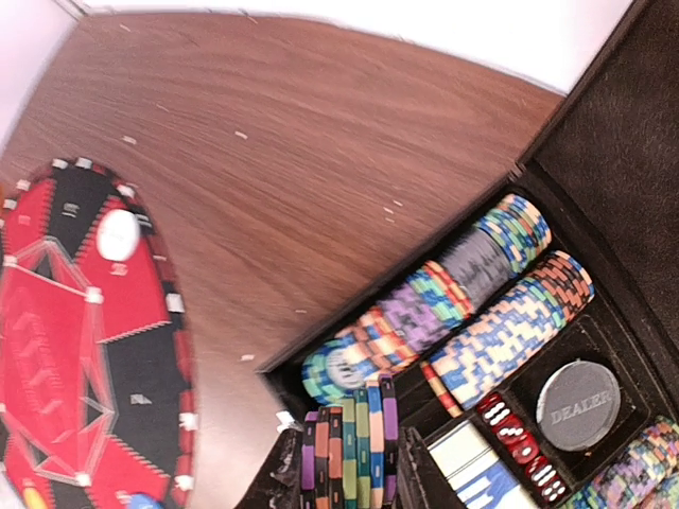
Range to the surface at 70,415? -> 27.1 centimetres.
